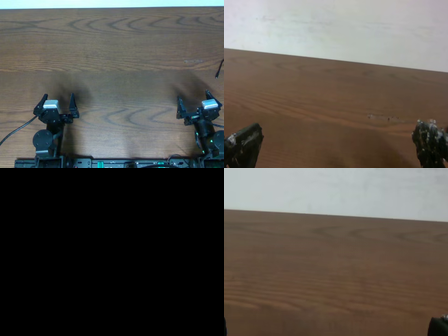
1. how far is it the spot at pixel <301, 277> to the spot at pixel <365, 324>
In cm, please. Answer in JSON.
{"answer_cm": 13.7}
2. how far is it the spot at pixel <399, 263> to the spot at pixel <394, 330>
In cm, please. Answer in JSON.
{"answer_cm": 16.9}
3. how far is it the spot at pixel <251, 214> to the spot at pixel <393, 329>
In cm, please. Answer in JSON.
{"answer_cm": 46.4}
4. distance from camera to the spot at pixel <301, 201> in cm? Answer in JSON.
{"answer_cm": 60.1}
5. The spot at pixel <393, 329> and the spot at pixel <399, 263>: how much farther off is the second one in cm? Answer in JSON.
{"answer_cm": 13.8}
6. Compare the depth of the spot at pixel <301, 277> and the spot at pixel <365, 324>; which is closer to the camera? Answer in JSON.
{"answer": "spot at pixel <365, 324>"}
